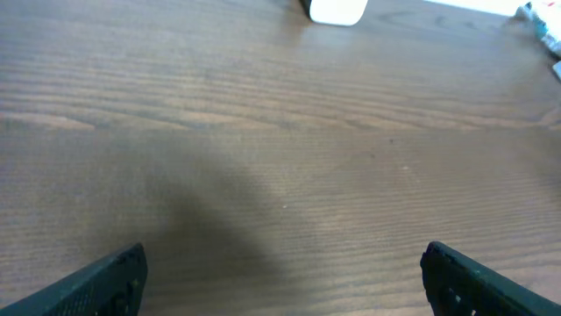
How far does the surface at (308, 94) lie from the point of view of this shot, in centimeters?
33
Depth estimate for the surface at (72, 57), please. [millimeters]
271
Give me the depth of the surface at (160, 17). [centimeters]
34
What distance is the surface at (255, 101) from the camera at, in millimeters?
300
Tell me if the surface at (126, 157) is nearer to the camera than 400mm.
yes
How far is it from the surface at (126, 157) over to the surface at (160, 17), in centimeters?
20
